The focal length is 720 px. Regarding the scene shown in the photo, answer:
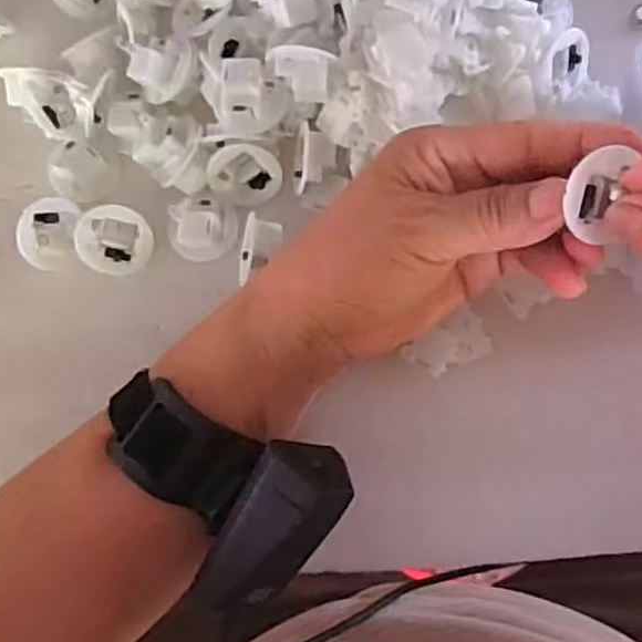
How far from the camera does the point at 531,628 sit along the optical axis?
13.94 inches

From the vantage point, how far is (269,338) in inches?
10.84

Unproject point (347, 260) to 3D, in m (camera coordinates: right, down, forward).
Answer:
(0.011, -0.022, 0.266)

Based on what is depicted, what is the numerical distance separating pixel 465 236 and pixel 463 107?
10.0 centimetres

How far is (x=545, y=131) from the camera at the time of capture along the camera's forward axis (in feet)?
0.824

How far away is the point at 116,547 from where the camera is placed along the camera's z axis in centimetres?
28.6

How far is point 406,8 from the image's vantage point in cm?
30.4

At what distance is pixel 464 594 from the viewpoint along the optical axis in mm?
402

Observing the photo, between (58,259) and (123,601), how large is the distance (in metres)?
0.158

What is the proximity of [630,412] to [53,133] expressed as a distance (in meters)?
0.288

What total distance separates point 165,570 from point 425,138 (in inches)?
7.88

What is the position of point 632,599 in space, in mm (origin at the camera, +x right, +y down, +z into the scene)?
(198, 176, 431)

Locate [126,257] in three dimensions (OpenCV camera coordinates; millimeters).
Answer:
(-88, -29, 350)

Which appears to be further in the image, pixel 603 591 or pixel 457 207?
pixel 603 591

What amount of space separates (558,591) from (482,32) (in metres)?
0.343

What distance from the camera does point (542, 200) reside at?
245mm

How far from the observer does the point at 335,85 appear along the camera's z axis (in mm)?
318

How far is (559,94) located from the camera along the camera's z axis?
12.71 inches

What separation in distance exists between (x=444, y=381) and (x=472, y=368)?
1.4 cm
